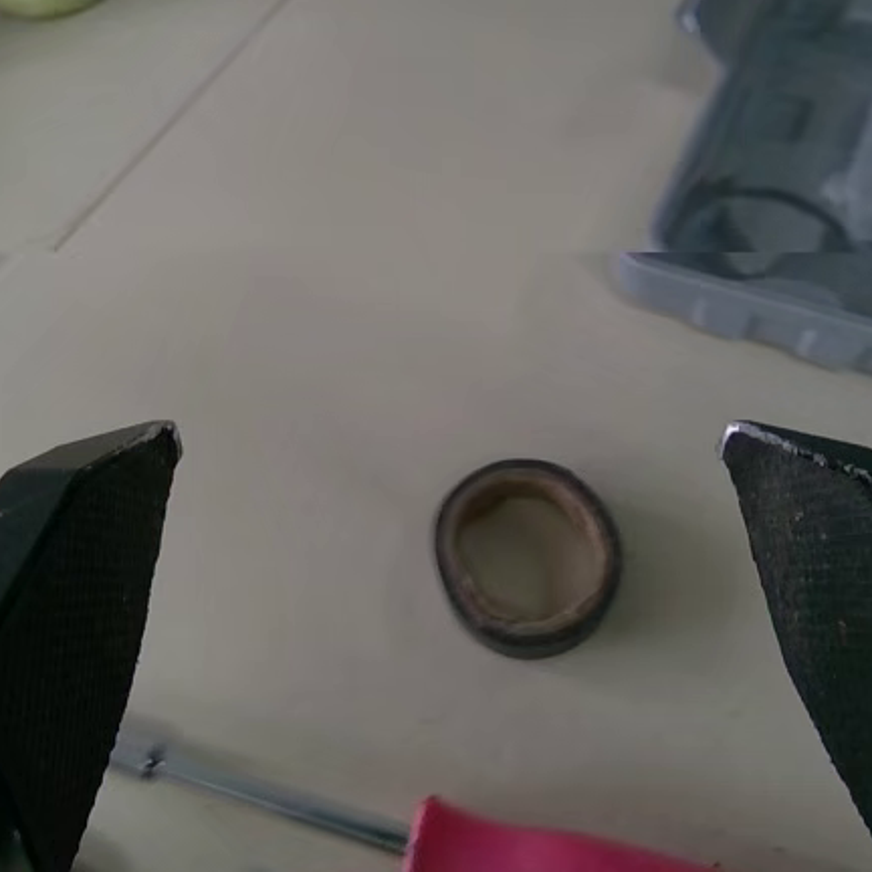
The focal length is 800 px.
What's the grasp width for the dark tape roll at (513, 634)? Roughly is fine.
I'd put it at 4 centimeters.

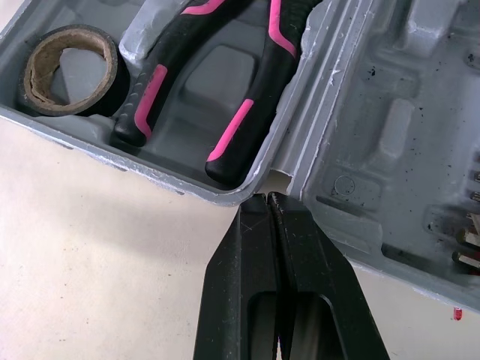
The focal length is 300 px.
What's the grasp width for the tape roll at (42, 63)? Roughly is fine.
I'd put it at 4 centimeters.

